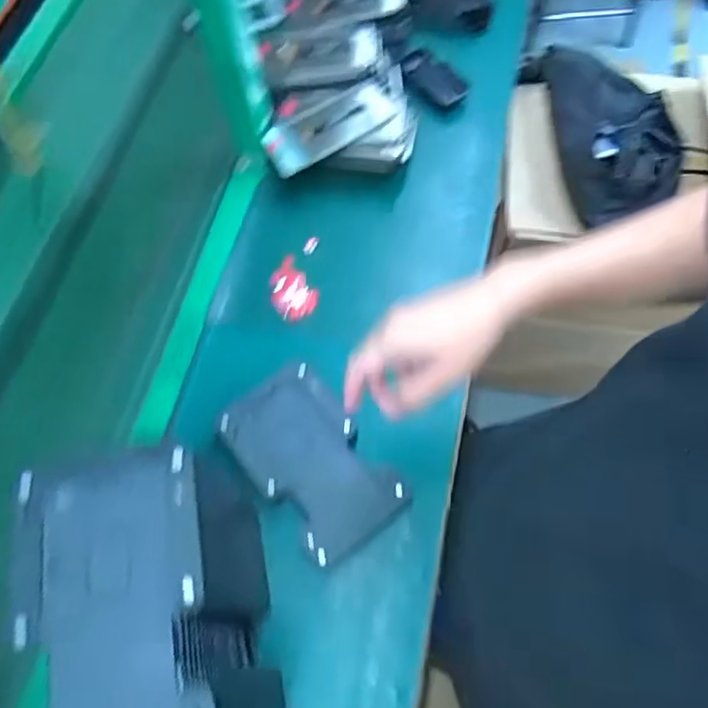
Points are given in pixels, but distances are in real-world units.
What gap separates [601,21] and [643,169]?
1.45 m

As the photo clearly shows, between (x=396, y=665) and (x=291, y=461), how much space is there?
211mm

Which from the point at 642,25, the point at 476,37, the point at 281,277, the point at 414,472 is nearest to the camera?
the point at 414,472

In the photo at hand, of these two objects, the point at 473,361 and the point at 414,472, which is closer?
the point at 473,361

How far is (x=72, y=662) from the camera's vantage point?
38.7 cm

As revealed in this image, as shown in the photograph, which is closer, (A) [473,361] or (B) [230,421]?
(A) [473,361]

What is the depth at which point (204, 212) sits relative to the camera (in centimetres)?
90.6

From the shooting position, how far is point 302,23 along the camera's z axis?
83.1 centimetres

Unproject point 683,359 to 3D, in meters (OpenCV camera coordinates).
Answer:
(0.166, 0.002, 0.312)

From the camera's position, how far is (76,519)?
0.41 meters

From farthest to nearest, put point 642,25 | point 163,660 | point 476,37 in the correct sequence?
point 642,25
point 476,37
point 163,660

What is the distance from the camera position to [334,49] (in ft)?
2.61

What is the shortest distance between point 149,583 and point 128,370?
53.8 cm

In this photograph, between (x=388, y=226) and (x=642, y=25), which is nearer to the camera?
(x=388, y=226)

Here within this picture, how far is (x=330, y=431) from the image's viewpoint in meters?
0.67

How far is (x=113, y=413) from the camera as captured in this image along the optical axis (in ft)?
2.87

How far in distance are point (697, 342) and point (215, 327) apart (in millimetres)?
561

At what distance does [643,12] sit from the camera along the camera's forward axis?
1.98 m

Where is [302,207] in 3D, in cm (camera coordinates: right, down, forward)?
(-6.2, -18.6, 78.7)

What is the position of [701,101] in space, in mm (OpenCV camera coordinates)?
(536, -390, 917)

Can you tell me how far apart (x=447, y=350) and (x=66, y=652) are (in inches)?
11.51

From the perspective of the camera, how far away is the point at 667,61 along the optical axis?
1.96 meters
